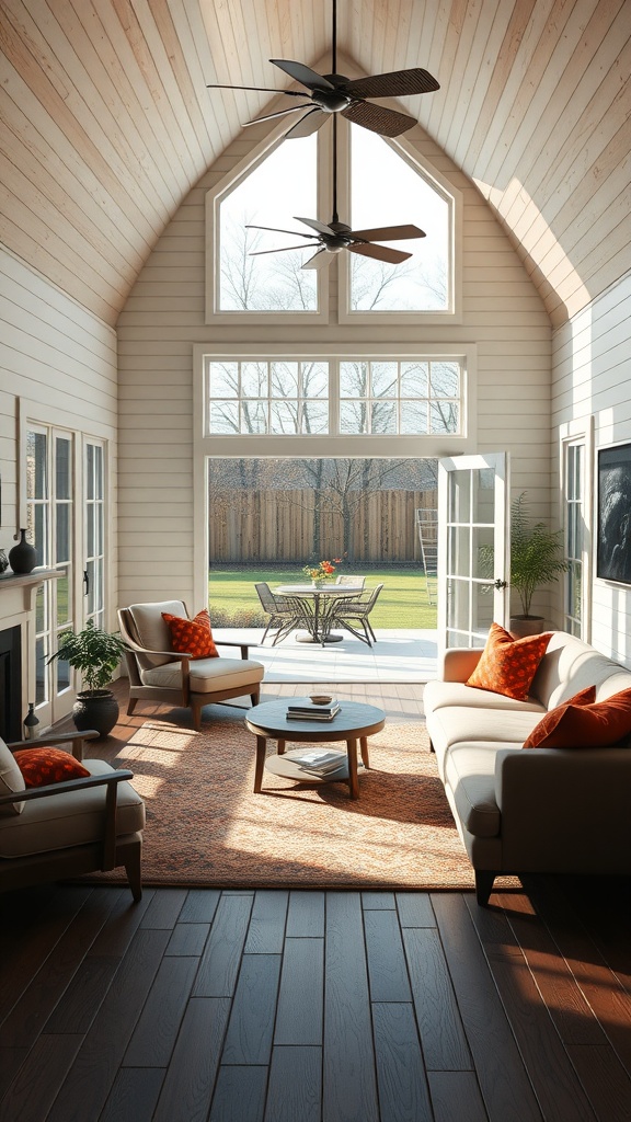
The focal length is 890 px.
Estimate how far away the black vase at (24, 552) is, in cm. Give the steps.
Opposite edges: (20, 529), (29, 574)
Physical span ≈ 26.0 cm
Apparent span = sqrt((29 - 20)^2 + (574 - 529)^2) = 46 px
Depth = focal length * physical span / apparent span = 890 * 26.0 / 46 = 503.0 cm
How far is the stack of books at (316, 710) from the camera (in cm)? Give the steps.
Opposite edges: (286, 710), (340, 710)
Physical span ≈ 29.2 cm
Apparent span = 340 - 286 = 54 px
Depth = focal length * physical span / apparent span = 890 * 29.2 / 54 = 481.3 cm
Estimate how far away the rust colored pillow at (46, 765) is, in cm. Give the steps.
Opposite edges: (22, 777), (83, 764)
Physical span ≈ 24.4 cm
Apparent span = sqrt((83 - 22)^2 + (777 - 764)^2) = 62 px
Depth = focal length * physical span / apparent span = 890 * 24.4 / 62 = 350.3 cm
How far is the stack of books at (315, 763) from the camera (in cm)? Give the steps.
Opposite edges: (290, 760), (346, 760)
Physical span ≈ 30.5 cm
Apparent span = 346 - 290 = 56 px
Depth = focal length * physical span / apparent span = 890 * 30.5 / 56 = 484.7 cm
